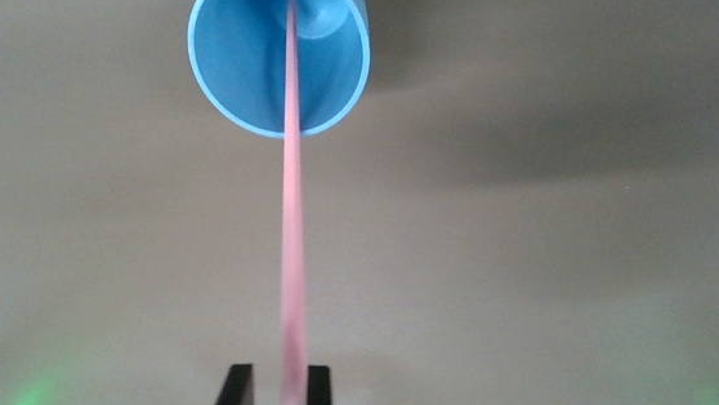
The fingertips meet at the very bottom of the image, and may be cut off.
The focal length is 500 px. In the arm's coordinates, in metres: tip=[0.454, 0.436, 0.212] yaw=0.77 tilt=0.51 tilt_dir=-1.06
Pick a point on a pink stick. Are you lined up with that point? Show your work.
Pink stick: pixel (293, 276)
Going straight down, the gripper lands at: (282, 396)
Gap right in the picture ≈ -0.001 m
Gap up in the picture ≈ 0.022 m
Picture right, in the arm's axes = (cos(yaw), sin(yaw)) = (cos(0.77), sin(0.77)) = (0.718, 0.696)
Picture up, in the arm's axes = (-sin(yaw), cos(yaw)) = (-0.696, 0.718)
Move = gap right * picture right + gap up * picture up = -0.001 * (0.718, 0.696) + 0.022 * (-0.696, 0.718) = (-0.016, 0.015) m
Goal = tip + move = (0.454, 0.436) + (-0.016, 0.015) = (0.438, 0.451) m
Distance to move = sqrt((-0.016)^2 + 0.015^2) = 0.022 m
Lined up (within 0.02 m)? 0.022 >= 0.02, so no
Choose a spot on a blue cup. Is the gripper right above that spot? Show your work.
Blue cup: pixel (239, 13)
Going straight down, the gripper lands at: (282, 396)
Gap right in the picture ≈ -0.048 m
Gap up in the picture ≈ 0.083 m
Picture right, in the arm's axes = (cos(yaw), sin(yaw)) = (cos(0.77), sin(0.77)) = (0.718, 0.696)
Picture up, in the arm's axes = (-sin(yaw), cos(yaw)) = (-0.696, 0.718)
Move = gap right * picture right + gap up * picture up = -0.048 * (0.718, 0.696) + 0.083 * (-0.696, 0.718) = (-0.092, 0.026) m
Goal = tip + move = (0.454, 0.436) + (-0.092, 0.026) = (0.362, 0.462) m
Distance to move = sqrt((-0.092)^2 + 0.026^2) = 0.096 m
Lined up (within 0.02 m)? 0.096 >= 0.02, so no
